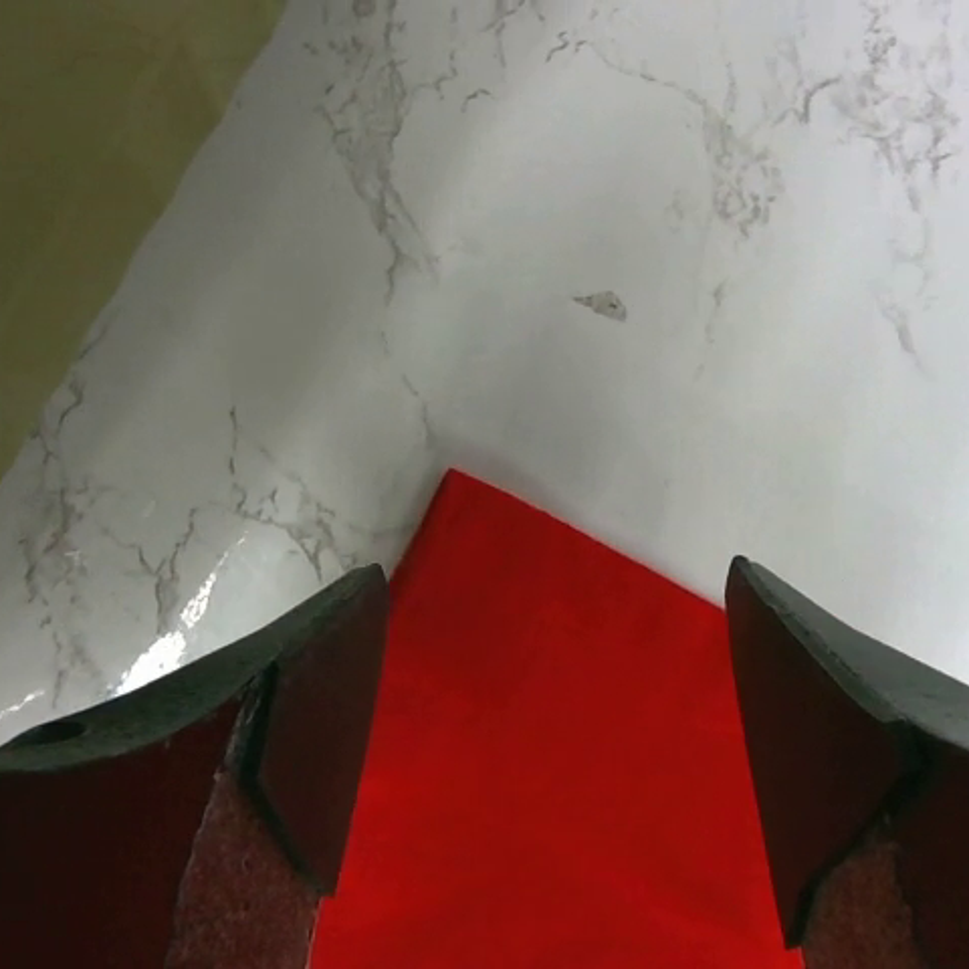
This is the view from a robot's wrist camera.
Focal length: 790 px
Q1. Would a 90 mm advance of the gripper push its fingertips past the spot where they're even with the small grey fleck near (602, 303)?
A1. Yes.

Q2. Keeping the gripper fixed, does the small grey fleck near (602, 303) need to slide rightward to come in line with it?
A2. No.

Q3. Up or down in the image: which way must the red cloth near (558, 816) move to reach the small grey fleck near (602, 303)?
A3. up

